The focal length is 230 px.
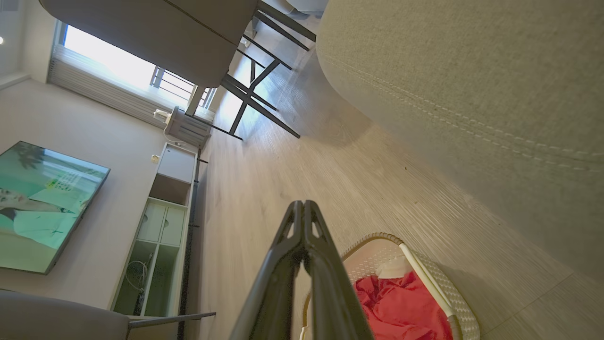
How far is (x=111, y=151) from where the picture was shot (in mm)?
2662

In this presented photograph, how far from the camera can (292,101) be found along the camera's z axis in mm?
1344

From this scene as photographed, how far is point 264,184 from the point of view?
129.2 centimetres

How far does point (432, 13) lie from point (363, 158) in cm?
53.8

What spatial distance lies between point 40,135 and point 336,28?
3.349m

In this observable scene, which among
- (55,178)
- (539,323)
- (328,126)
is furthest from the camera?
(55,178)

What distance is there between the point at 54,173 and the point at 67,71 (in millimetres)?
1862

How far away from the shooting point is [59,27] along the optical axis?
2744mm

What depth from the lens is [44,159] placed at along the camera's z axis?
2.008 metres

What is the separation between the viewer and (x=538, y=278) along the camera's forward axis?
336 mm

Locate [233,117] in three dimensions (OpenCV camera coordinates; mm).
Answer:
(-741, -559, 2542)

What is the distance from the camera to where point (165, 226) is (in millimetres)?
1829

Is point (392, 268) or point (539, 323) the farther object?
point (392, 268)

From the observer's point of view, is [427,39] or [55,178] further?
[55,178]

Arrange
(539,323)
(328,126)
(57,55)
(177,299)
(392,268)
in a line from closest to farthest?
(539,323) < (392,268) < (328,126) < (177,299) < (57,55)

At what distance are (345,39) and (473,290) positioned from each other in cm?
47.1

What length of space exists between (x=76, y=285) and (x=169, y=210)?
745 millimetres

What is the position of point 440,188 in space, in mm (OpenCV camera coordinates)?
(299, 43, 501)

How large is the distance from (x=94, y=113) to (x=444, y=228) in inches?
159.93

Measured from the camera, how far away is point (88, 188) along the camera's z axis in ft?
6.663

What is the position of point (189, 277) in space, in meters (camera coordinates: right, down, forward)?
(-0.922, 0.904, 1.917)

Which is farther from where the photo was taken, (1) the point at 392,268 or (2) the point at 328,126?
(2) the point at 328,126

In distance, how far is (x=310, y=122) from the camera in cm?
108.1
